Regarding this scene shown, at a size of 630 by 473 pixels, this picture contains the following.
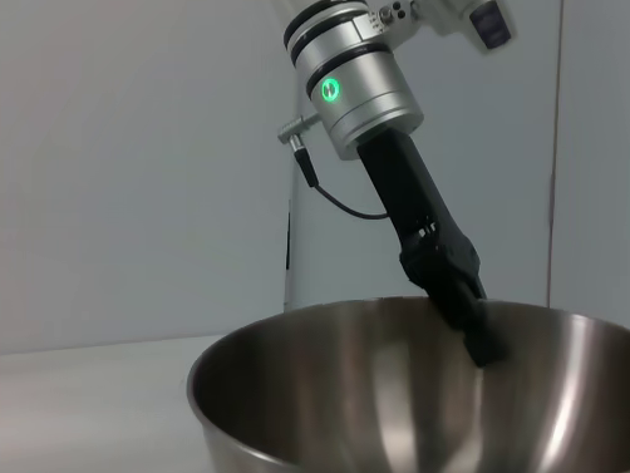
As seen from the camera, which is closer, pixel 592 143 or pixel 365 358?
pixel 365 358

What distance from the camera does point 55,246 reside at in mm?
789

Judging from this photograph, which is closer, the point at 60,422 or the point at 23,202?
the point at 60,422

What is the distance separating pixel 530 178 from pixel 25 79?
0.498 meters

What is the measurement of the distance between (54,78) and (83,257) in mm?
185

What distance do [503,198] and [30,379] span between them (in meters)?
0.468

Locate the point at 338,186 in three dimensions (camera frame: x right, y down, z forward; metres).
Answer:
(0.027, -0.059, 0.881)

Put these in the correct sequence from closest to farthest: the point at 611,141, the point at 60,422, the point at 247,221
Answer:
the point at 60,422 → the point at 611,141 → the point at 247,221

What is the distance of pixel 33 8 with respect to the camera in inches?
29.45

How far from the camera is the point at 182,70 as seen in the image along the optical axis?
83.5cm

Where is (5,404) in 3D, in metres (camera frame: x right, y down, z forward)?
(-0.238, 0.130, 0.600)

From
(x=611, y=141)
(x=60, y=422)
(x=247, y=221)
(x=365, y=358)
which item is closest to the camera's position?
(x=365, y=358)

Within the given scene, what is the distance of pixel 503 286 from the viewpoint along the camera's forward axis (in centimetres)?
74.8

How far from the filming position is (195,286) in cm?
87.8

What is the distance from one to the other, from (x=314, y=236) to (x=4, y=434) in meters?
0.476

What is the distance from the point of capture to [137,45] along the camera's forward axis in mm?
806

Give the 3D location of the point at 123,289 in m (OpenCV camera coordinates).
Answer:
(-0.208, 0.057, 0.834)

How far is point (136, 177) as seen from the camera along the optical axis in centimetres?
82.4

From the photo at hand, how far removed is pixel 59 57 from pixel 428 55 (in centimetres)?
37.6

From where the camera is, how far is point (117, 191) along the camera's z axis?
32.08 inches

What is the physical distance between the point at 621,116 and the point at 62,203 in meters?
0.544

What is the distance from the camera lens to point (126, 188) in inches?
32.26

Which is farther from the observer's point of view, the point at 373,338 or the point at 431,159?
the point at 431,159
